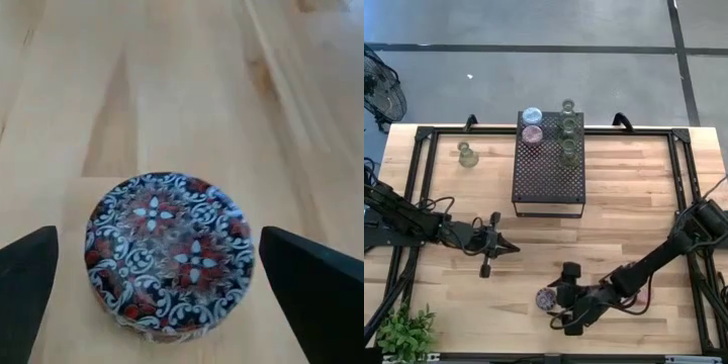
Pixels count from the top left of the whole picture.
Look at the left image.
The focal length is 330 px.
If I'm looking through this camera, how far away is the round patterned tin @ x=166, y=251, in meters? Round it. 0.11 m
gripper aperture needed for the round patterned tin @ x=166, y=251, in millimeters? 57 mm
